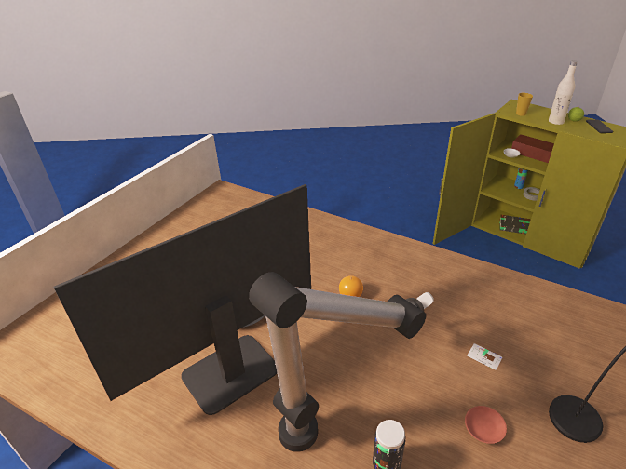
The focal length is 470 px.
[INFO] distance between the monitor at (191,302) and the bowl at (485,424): 77cm.
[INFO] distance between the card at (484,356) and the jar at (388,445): 47cm.
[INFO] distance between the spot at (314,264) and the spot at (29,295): 87cm.
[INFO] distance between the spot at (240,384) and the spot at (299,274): 33cm.
